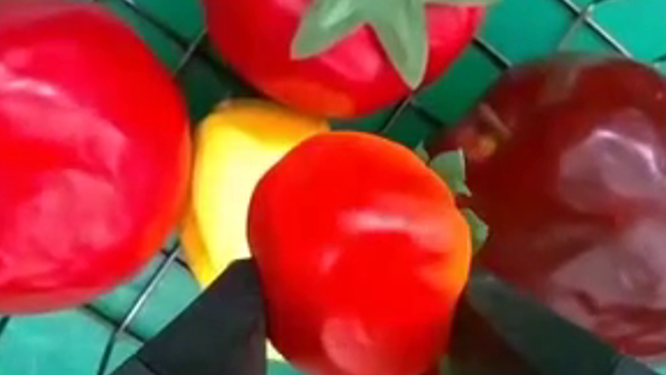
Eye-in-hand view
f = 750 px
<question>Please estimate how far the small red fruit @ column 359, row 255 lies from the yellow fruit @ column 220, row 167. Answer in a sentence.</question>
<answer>I'd say 82 mm.</answer>
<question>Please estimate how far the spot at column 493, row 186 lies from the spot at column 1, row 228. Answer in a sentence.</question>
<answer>I'd say 104 mm.</answer>
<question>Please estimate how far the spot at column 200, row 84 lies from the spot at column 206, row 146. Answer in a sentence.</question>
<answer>I'd say 36 mm.</answer>
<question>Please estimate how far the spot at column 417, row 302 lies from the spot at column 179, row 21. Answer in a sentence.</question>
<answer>I'd say 130 mm.</answer>
